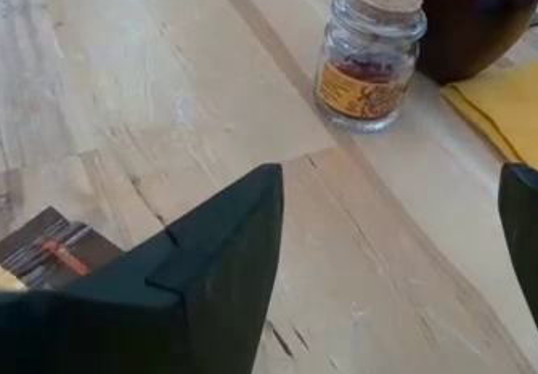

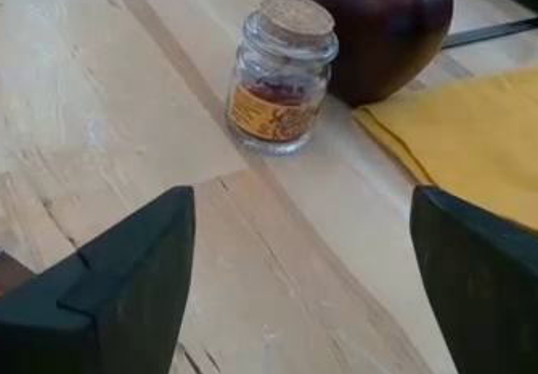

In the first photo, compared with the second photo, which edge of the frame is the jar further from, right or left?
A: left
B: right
A
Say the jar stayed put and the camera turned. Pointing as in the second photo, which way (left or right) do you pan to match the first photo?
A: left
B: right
A
